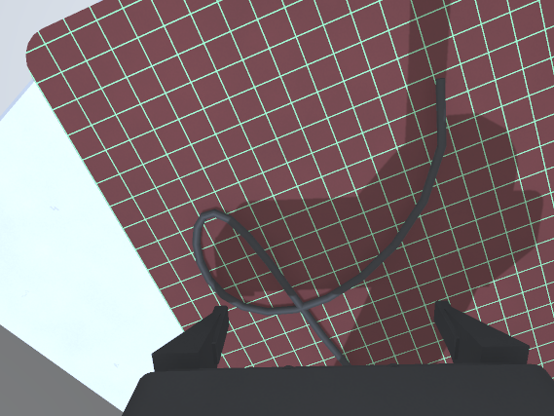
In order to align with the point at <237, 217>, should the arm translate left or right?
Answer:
Left, as far as I can tell.
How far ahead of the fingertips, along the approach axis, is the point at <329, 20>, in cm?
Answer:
Close to 1.7 cm.
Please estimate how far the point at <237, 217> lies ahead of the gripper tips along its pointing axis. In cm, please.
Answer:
1.7 cm forward.
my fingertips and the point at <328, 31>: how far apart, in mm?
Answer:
The fingertips are 120 mm from the point at <328, 31>.
